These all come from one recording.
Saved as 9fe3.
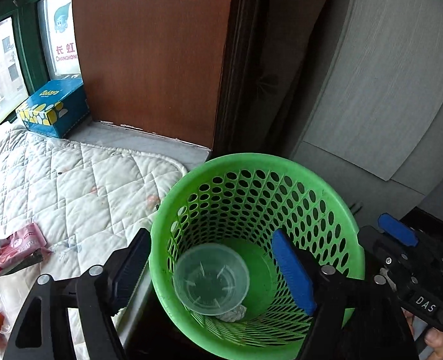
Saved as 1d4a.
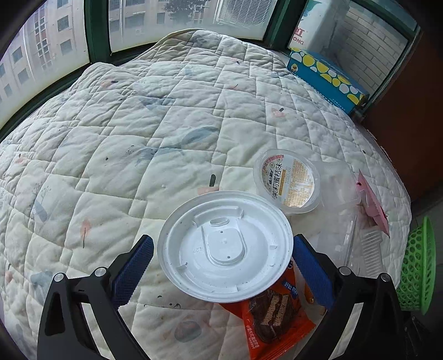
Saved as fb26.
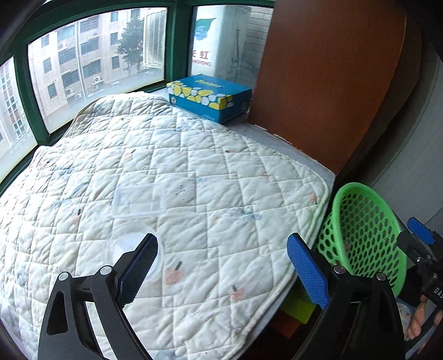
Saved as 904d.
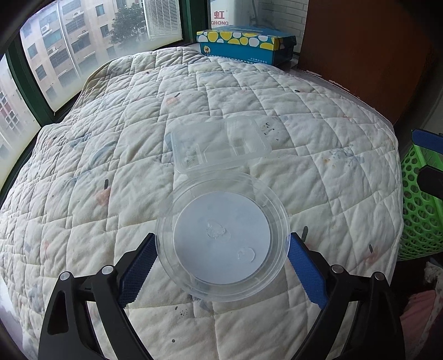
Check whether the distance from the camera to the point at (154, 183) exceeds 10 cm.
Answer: Yes.
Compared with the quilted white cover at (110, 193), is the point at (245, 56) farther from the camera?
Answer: Yes.
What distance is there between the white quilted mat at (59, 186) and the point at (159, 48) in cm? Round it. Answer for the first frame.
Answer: 28 cm.
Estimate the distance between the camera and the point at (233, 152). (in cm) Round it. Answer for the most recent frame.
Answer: 18 cm.
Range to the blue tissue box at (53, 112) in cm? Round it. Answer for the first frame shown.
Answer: 28 cm.
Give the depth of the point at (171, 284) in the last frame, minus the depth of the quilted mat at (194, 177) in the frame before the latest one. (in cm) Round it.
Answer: -20 cm.
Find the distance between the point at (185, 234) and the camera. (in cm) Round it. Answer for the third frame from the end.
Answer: 11 cm.
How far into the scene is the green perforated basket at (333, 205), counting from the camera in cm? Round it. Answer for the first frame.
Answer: 26 cm.
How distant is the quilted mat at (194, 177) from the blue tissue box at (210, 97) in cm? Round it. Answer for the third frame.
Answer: 22 cm.
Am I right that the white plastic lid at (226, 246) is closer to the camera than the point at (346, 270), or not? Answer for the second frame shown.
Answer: No.
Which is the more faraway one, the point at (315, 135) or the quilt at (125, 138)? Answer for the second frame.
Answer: The point at (315, 135).
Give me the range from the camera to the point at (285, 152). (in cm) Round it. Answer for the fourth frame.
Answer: 18 cm.
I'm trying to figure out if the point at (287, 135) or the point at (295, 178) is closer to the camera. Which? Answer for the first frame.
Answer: The point at (295, 178).
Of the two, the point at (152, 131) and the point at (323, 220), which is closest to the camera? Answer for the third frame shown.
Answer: The point at (323, 220).
